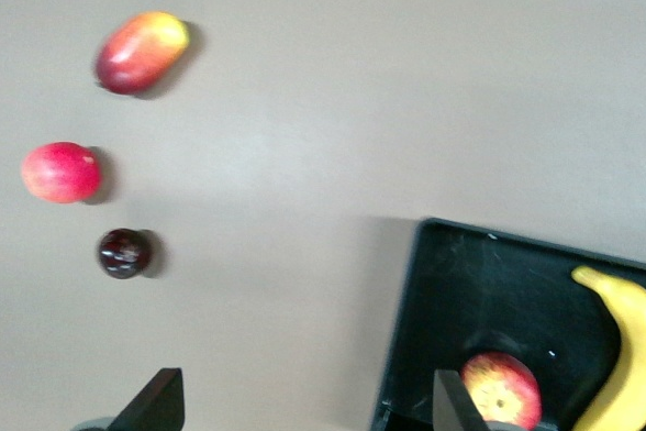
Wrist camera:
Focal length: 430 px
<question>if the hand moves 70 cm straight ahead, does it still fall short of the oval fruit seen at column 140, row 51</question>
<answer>No.</answer>
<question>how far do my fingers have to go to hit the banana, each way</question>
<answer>28.4 cm right / 11.5 cm down / 22.1 cm forward.</answer>
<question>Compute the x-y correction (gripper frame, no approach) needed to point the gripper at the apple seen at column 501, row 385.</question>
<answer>16.4 cm right / 10.0 cm down.</answer>
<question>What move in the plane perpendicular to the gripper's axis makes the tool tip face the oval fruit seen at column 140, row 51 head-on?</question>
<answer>20.4 cm left / 23.2 cm up.</answer>
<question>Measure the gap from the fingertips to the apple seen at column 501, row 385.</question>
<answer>29.1 cm.</answer>
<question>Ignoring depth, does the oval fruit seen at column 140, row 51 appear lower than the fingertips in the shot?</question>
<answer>No.</answer>
